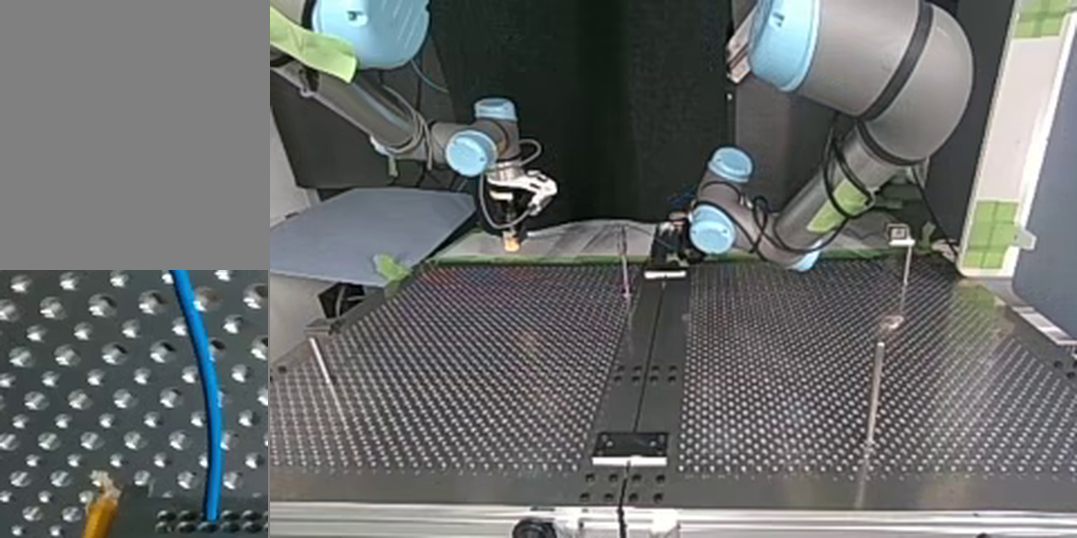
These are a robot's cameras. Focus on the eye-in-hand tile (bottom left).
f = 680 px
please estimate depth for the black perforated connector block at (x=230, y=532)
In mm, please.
103 mm
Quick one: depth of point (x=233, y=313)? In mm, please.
247 mm
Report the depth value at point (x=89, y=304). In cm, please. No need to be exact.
26 cm
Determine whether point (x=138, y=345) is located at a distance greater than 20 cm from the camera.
Yes
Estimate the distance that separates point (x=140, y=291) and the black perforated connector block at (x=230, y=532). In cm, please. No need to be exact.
16 cm
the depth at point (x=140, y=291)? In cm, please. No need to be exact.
25 cm
